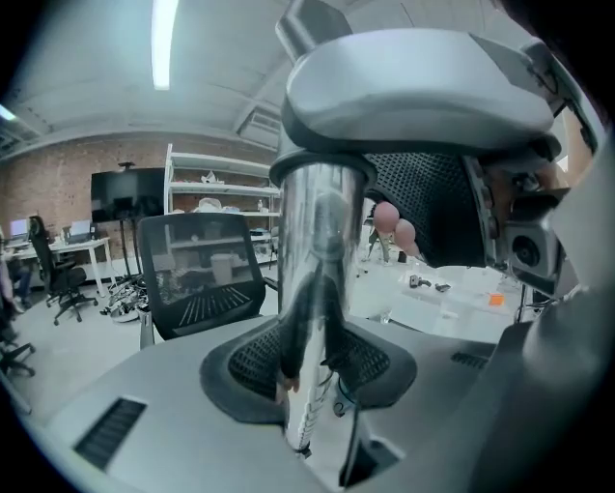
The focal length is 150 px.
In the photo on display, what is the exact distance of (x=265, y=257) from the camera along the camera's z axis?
9.667 feet

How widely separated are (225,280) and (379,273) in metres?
2.944

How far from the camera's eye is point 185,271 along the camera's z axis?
48.8 centimetres

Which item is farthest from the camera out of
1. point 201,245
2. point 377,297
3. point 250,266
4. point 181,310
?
point 377,297

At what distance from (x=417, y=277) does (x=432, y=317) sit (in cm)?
41.1

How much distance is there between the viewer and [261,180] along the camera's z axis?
3.118 m

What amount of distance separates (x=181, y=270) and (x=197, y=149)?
304.7 centimetres

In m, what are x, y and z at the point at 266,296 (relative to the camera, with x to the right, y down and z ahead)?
(-0.529, 0.652, 1.827)

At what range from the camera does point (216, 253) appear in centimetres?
60.3

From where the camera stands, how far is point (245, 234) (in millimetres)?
713

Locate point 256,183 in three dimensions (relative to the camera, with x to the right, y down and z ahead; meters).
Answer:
(-1.153, -1.429, 3.055)

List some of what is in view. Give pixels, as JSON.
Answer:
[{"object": "shiny metal vacuum wand", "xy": [321, 270]}]

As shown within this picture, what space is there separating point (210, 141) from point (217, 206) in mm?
1527

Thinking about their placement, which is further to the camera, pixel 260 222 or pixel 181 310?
pixel 260 222

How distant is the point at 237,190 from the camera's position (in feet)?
8.016

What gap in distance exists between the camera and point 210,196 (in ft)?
8.118

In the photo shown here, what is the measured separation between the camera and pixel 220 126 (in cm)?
227.2

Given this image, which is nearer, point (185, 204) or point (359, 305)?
point (359, 305)
